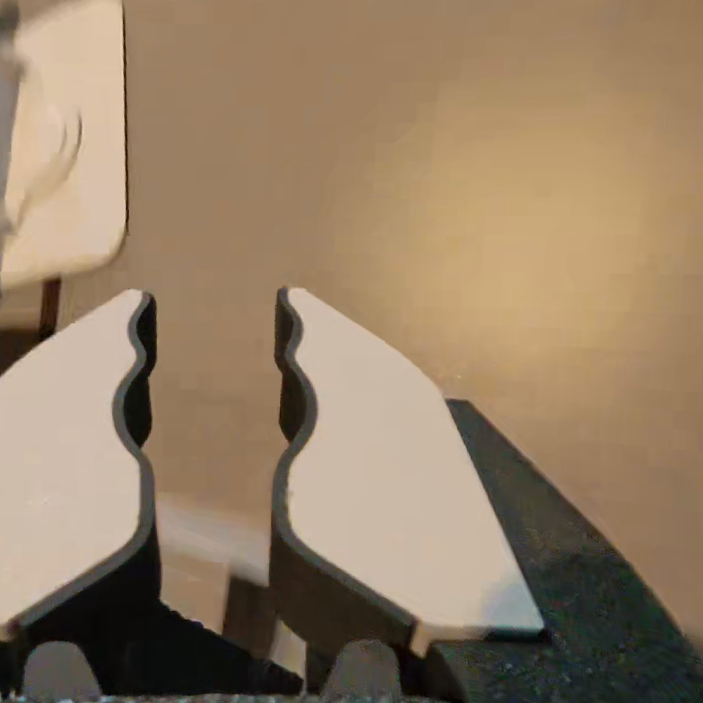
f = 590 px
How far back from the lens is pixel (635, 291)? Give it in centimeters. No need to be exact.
32 centimeters
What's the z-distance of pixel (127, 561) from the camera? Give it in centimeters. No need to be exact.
6 centimeters
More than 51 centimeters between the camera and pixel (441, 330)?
no
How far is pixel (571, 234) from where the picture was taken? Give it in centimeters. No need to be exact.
33 centimeters
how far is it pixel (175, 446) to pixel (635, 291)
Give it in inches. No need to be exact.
11 inches
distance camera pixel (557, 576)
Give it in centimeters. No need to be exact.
7 centimeters
